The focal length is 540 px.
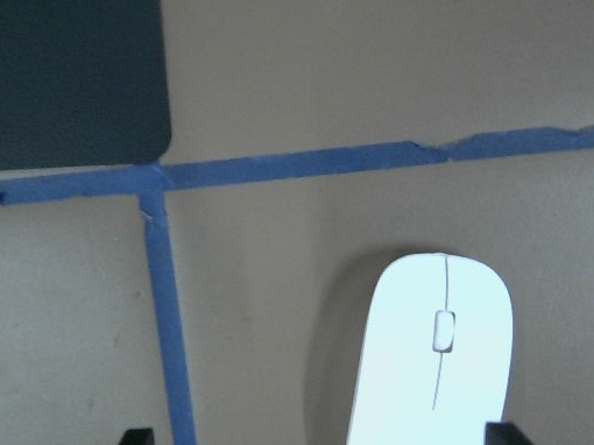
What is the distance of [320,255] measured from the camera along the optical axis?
0.702 ft

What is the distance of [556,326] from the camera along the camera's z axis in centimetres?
22.5

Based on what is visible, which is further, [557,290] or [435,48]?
[557,290]

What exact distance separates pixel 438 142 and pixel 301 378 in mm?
109

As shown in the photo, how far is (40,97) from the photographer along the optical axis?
0.645ft

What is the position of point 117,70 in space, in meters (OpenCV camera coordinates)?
(-0.065, -0.055, 0.197)

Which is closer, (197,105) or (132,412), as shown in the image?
(197,105)

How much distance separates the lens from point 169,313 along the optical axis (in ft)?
0.705

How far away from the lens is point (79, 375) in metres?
0.218

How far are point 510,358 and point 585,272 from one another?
0.046 metres

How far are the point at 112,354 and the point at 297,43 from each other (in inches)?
5.58

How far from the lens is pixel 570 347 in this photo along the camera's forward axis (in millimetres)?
228

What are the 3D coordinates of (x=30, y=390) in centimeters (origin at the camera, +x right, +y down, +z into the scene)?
(-11.0, 7.0, 21.8)

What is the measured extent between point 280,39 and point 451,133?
7.3cm

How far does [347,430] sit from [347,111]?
133mm

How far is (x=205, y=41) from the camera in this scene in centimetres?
19.7

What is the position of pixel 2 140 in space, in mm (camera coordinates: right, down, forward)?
(-109, -31, 199)

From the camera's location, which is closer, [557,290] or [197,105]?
[197,105]

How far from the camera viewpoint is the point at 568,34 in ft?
0.669

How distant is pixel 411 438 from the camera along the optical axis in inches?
8.34

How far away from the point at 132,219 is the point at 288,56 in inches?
3.34
